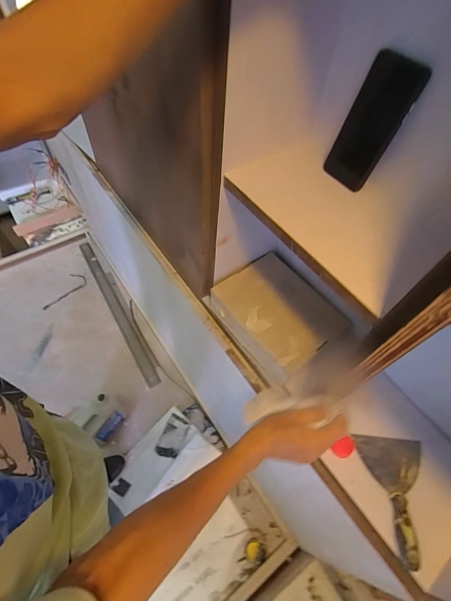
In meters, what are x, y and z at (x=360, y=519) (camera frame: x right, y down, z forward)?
(0.250, 0.406, 0.563)

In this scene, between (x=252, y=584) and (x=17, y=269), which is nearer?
(x=252, y=584)

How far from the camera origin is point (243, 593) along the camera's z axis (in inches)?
38.75

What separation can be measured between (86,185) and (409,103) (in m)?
1.410

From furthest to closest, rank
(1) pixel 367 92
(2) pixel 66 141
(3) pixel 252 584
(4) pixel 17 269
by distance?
1. (4) pixel 17 269
2. (2) pixel 66 141
3. (3) pixel 252 584
4. (1) pixel 367 92

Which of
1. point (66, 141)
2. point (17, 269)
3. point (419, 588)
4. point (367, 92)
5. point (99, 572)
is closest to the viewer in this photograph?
point (99, 572)

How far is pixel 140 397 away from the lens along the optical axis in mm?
1320

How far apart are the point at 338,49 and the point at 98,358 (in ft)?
4.587

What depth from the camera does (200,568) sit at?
1029 mm

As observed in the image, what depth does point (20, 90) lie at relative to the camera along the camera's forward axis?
22.6cm

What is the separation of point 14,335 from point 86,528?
52.46 inches

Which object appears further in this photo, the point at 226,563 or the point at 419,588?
the point at 226,563

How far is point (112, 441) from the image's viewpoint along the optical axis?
122.8 cm

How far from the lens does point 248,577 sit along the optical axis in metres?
1.023

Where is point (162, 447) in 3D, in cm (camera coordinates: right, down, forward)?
(-25.7, 59.9, 123.9)

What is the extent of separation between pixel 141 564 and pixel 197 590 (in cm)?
98.2

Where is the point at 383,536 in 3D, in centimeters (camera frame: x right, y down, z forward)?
(27.8, 41.5, 53.5)

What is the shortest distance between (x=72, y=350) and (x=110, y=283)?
403mm

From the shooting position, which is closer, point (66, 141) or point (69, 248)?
point (66, 141)

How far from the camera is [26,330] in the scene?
1.468 metres

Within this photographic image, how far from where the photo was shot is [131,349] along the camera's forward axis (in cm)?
145.9

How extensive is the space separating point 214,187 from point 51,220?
1476 mm

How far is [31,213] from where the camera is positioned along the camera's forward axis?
1.686 m
